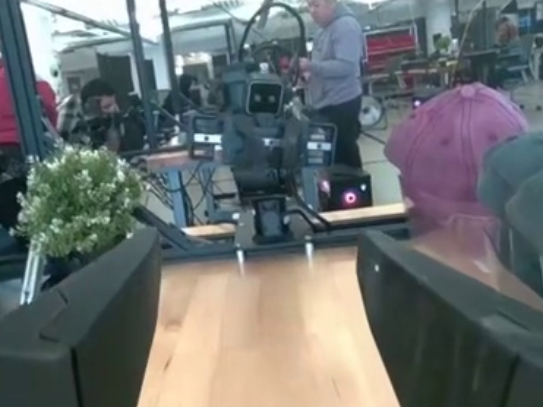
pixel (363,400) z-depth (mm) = 410
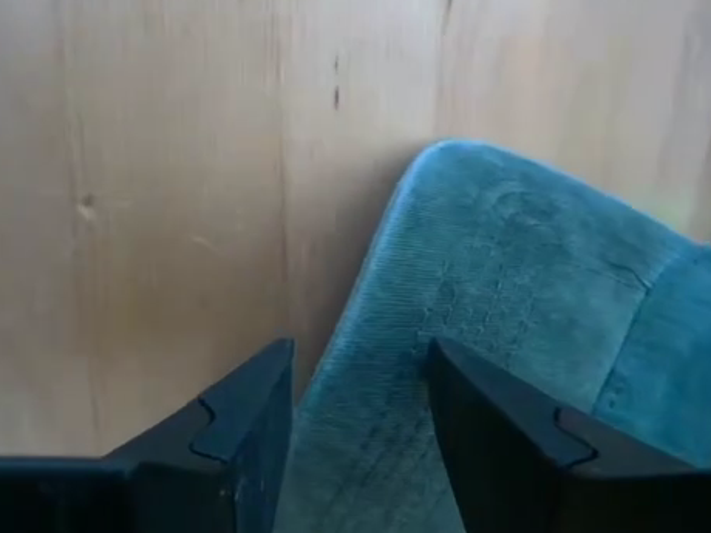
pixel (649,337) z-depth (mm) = 143
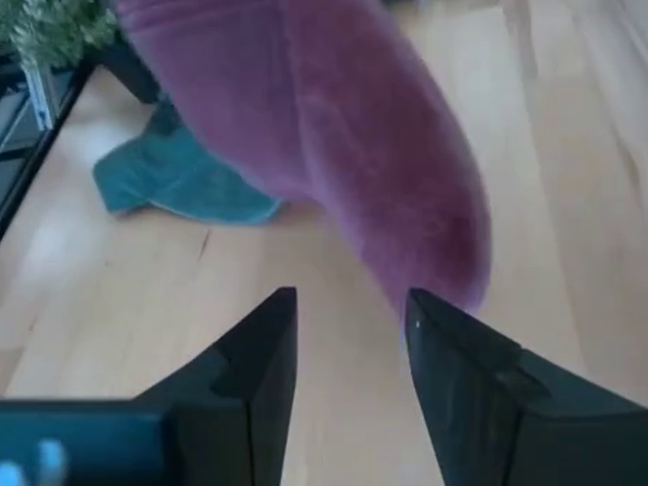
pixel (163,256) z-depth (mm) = 351
